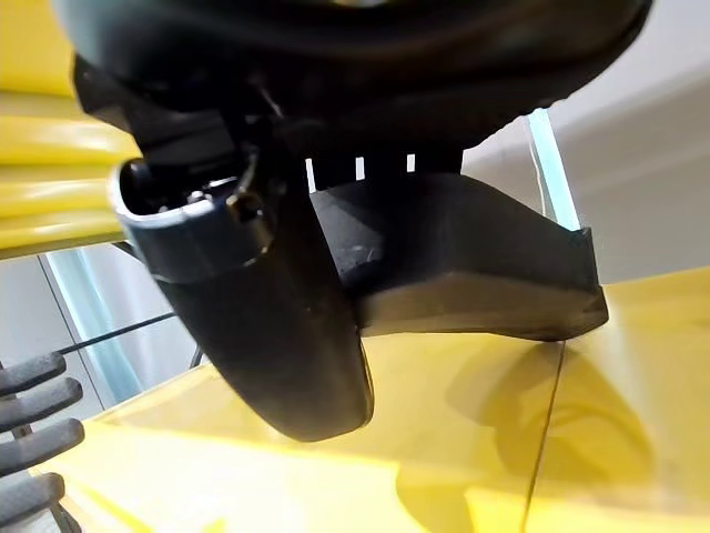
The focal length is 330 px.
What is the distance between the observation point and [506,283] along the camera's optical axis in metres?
0.108

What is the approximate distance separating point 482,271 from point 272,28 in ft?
0.259

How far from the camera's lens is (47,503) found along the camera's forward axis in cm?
15.5

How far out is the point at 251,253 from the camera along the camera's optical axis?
60mm

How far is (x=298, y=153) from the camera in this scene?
2.64 inches

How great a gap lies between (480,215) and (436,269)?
29 mm

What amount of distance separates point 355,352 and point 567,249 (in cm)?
11.2

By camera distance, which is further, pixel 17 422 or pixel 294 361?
pixel 17 422

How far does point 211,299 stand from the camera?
0.206 feet

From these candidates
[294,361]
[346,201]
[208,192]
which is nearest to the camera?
[208,192]

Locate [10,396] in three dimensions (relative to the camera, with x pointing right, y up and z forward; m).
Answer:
(-0.182, -0.064, 0.175)

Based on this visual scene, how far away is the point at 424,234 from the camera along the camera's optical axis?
0.096 metres

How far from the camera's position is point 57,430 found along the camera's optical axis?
0.181m

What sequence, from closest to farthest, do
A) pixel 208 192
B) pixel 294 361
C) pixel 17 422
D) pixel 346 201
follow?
1. pixel 208 192
2. pixel 294 361
3. pixel 346 201
4. pixel 17 422

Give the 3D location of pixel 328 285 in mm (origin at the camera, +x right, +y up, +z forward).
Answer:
(-6, -2, 76)

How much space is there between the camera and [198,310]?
0.064 m

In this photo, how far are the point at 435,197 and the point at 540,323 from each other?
0.305 ft

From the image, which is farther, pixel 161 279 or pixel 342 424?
pixel 342 424

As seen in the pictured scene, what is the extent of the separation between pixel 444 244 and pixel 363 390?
0.048 meters

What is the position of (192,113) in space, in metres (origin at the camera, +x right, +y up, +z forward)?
(-0.025, 0.025, 0.053)

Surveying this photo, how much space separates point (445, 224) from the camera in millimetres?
98

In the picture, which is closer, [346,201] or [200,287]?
[200,287]

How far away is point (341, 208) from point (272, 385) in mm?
60
